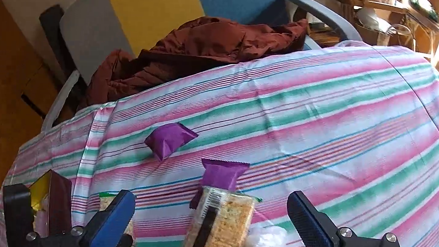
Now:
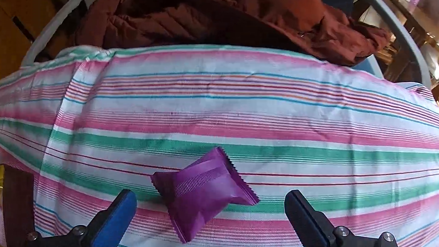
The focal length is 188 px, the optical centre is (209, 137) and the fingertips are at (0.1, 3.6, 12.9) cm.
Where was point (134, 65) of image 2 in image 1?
[130, 103]
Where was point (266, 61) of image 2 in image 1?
[200, 76]
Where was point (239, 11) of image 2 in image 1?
[185, 55]
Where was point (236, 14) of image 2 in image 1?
[183, 58]
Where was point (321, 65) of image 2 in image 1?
[235, 65]
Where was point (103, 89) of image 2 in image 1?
[114, 119]
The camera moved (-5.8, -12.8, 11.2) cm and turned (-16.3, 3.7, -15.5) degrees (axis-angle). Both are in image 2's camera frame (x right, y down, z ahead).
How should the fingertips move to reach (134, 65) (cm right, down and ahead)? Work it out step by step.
In image 1: (130, 103)
Lens distortion: noticeable, but triangulation still works here
Corrected for the turn = (130, 103) rotated by (16.3, -3.7, 15.5) degrees = (127, 16)
Parallax in y = 16 - 65 = -49 px
Pixels from centre = 16 - 137 = -121 px
Depth = (focal length · move down - pixels from centre · move ahead) / parallax = (188 · (-12.8) - (-121) · 11.2) / (-49) = (-2406.4 - (-1355.2)) / (-49) = -1051.2 / (-49) = 21.5 cm
Right of the camera ≈ -9.7 cm
Down from the camera ≈ -9.1 cm
Offset = (right, down, depth) - fingertips = (-9.7, -9.1, 21.5) - (0.1, 3.6, 12.9) = (-9.8, -12.7, 8.6) cm
Is that point where the fingertips would close? no
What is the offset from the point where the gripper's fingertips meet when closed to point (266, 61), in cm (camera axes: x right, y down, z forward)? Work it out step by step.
In image 1: (200, 76)
Lens distortion: too large to triangulate
Depth by eye ≈ 19.0 cm
Right of the camera ≈ 6.3 cm
Down from the camera ≈ -8.4 cm
Offset = (right, down, depth) - fingertips = (6.3, -8.4, 19.0) - (0.1, 3.6, 12.9) = (6.2, -12.0, 6.1) cm
Is that point where the fingertips would close? no
